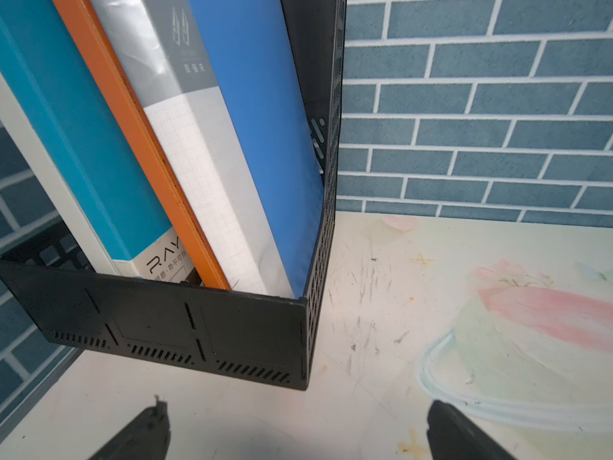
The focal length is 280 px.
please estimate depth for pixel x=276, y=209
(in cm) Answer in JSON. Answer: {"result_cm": 23.5}
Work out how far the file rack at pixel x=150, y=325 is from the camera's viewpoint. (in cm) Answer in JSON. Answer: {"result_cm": 21.5}
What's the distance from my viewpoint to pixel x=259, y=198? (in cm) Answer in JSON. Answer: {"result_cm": 20.8}
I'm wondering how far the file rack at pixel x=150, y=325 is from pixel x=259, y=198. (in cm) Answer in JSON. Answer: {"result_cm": 13.0}
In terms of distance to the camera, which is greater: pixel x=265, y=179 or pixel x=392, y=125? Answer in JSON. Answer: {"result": "pixel x=392, y=125"}
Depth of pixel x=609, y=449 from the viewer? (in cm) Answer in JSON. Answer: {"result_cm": 18.3}
